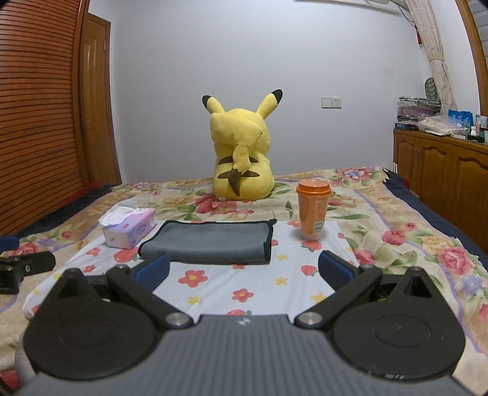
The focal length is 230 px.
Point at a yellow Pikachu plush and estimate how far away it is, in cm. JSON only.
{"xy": [243, 176], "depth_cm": 80.7}
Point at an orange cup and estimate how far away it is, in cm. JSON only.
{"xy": [314, 191], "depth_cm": 46.9}
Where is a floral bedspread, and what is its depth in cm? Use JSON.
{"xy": [387, 234], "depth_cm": 51.9}
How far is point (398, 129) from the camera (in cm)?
151.1
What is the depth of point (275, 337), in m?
0.05
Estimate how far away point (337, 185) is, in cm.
93.3
